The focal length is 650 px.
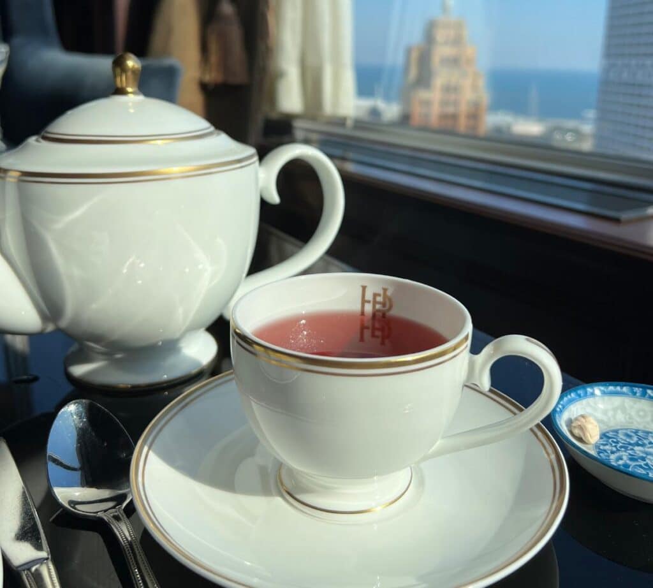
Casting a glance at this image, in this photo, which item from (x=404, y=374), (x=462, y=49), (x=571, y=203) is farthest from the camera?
(x=462, y=49)

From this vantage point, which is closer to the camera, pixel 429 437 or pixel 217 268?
pixel 429 437

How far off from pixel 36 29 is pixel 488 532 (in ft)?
5.57

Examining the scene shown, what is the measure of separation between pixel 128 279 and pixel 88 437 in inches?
3.6

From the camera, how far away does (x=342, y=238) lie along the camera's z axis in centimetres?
117

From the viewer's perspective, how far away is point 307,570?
10.2 inches

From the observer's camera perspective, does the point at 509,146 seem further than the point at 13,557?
Yes

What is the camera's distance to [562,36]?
3.62 ft

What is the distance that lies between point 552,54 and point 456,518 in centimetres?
104

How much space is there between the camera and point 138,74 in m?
0.45

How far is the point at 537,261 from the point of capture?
0.79m

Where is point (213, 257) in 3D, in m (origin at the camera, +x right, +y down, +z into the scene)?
(-0.07, -0.02, 0.41)

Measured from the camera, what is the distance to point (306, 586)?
247mm

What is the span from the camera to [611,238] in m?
0.69

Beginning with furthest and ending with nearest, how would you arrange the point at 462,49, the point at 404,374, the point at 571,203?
the point at 462,49, the point at 571,203, the point at 404,374

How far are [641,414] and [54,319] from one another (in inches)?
14.3

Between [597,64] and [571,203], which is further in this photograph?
[597,64]

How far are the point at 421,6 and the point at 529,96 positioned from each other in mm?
342

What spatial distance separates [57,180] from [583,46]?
959 mm

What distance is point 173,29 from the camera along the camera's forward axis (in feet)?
5.70

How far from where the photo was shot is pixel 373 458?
0.93 feet

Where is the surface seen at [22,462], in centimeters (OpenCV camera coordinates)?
(-17, 9, 36)

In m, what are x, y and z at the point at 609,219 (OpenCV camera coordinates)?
(0.32, -0.09, 0.75)
